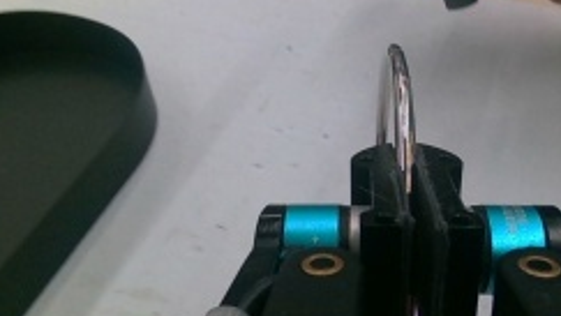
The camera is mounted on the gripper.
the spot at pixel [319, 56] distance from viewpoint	33.6 centimetres
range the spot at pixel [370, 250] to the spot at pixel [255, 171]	18.9 centimetres
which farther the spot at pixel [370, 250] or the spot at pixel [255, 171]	the spot at pixel [255, 171]
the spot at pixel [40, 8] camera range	39.1 centimetres
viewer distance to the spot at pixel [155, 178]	27.0 centimetres
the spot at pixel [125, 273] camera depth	23.3 centimetres
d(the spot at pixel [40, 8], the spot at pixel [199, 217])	23.4 centimetres
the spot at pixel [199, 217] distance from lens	25.1 centimetres
